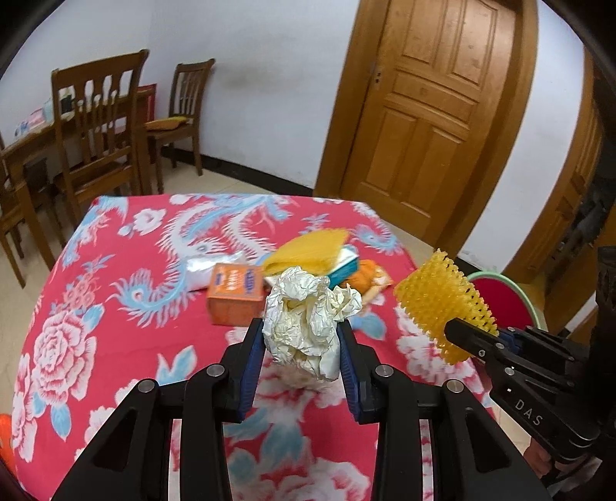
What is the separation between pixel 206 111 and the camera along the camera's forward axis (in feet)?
4.646

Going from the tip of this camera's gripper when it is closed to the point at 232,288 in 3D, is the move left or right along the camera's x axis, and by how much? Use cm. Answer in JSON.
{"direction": "left", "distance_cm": 6.2}

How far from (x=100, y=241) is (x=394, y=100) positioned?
1.553 meters

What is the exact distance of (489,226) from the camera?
3.388ft

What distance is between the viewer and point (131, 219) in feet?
1.027

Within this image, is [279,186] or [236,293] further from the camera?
[279,186]

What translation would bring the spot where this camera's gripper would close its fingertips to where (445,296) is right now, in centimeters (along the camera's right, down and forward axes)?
(10.5, -1.1, 2.1)

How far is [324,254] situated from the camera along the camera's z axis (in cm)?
23.5

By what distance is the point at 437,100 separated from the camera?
976 millimetres

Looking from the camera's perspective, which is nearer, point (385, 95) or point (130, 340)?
point (130, 340)

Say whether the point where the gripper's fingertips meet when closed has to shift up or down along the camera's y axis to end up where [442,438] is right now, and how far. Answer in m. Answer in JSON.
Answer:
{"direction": "down", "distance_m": 0.017}

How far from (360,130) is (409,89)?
441 mm

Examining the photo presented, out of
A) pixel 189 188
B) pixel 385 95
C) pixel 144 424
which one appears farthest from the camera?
pixel 189 188

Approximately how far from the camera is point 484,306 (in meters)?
0.135

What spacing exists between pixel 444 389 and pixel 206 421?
7.4 centimetres

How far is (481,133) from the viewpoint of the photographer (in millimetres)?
933

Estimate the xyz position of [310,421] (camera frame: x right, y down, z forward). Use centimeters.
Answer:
(0.6, 13.3, 17.0)

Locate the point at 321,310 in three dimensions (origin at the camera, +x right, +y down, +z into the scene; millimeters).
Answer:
(9, 22, 111)

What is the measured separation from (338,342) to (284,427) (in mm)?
116

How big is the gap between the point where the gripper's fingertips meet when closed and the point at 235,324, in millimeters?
115

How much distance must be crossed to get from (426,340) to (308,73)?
55.15 inches

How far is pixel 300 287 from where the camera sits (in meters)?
0.112

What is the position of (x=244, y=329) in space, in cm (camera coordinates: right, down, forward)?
(-5.8, 6.5, 22.6)

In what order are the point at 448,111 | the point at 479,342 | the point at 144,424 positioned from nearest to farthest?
the point at 144,424
the point at 479,342
the point at 448,111

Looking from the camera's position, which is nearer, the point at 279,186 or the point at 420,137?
the point at 420,137

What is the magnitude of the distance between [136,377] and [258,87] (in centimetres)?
159.3

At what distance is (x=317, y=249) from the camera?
239mm
